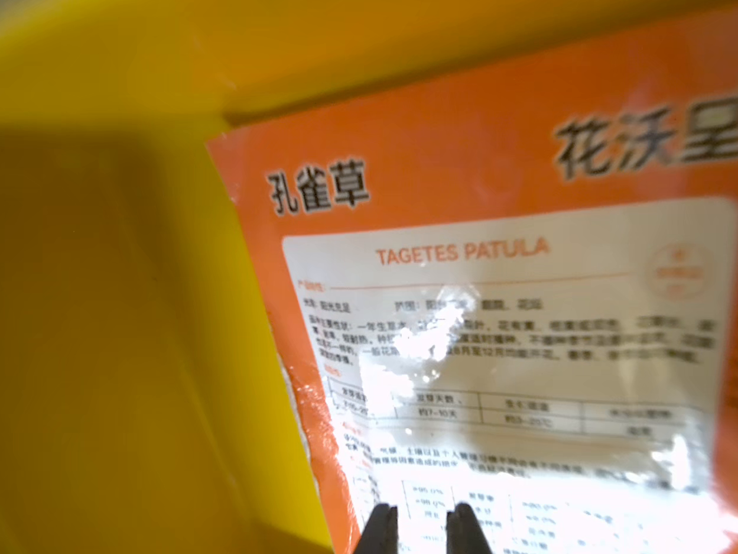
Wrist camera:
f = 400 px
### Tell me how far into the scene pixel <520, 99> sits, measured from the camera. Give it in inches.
about 2.6 inches

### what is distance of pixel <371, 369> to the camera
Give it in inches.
about 3.9 inches

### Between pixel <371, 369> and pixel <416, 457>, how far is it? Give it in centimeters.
about 2.4 centimeters

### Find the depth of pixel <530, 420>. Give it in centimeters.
about 8.3 centimeters

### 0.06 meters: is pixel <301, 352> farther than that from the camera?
yes

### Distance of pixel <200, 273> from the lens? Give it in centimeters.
about 12.8 centimeters

